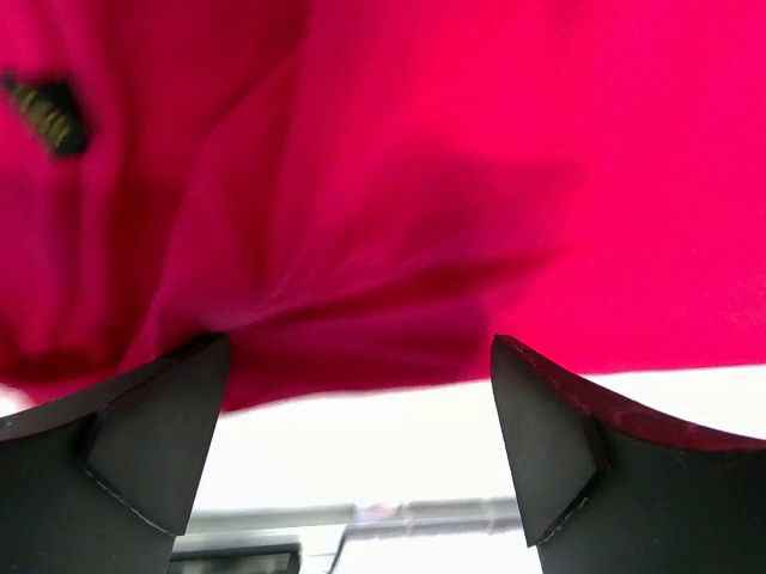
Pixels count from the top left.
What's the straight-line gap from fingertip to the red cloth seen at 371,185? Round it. about 5 centimeters
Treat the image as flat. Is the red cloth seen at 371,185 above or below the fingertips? above
